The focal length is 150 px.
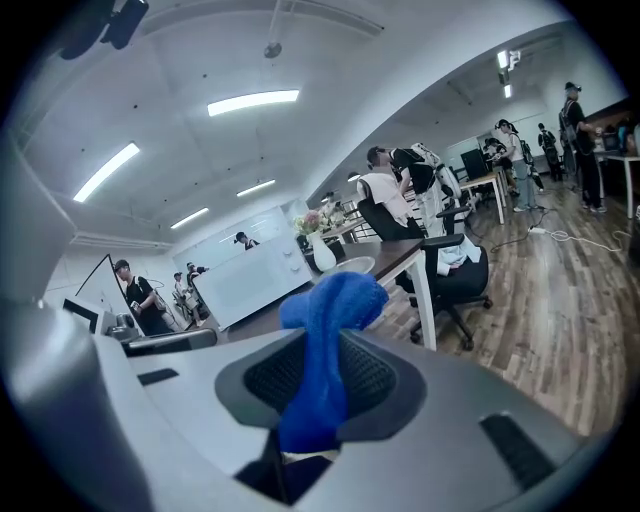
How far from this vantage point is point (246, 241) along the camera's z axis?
290.6 centimetres

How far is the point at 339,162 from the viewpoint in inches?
134.80

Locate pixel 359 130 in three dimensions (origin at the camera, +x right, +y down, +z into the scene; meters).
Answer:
(0.737, -2.484, 2.465)

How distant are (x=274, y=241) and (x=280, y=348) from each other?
598 millimetres

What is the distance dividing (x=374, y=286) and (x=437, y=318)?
1.336 m

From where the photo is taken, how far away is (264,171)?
4.720 m

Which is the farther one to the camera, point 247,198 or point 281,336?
point 247,198

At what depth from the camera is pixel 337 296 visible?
120 millimetres

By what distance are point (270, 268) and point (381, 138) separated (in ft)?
11.925

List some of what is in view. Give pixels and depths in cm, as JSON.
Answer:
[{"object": "blue cloth", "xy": [330, 301], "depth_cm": 11.7}]

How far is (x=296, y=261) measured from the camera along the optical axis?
2.187 feet

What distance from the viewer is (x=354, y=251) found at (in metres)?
0.895

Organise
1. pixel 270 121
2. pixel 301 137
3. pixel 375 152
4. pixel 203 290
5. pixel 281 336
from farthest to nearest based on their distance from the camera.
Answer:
pixel 301 137, pixel 270 121, pixel 375 152, pixel 203 290, pixel 281 336

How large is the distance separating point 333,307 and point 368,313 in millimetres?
30

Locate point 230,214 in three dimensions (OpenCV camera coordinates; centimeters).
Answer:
(-307.5, -134.6, 449.6)

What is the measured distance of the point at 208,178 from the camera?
12.100 feet

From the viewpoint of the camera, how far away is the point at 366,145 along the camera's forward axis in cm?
284.3

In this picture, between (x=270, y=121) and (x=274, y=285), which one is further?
(x=270, y=121)
